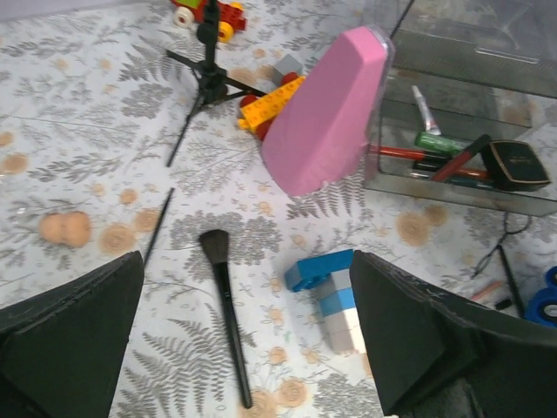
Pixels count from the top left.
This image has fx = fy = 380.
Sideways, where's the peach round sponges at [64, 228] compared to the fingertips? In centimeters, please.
left by 19.2 centimeters
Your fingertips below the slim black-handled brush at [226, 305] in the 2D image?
no
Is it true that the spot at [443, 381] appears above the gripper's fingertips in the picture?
no
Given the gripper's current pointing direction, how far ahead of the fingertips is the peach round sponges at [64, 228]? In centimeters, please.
15.6 centimeters
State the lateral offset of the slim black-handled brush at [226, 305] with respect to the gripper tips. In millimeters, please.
left by 24 millimeters
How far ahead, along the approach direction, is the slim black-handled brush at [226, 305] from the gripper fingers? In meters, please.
0.103 meters
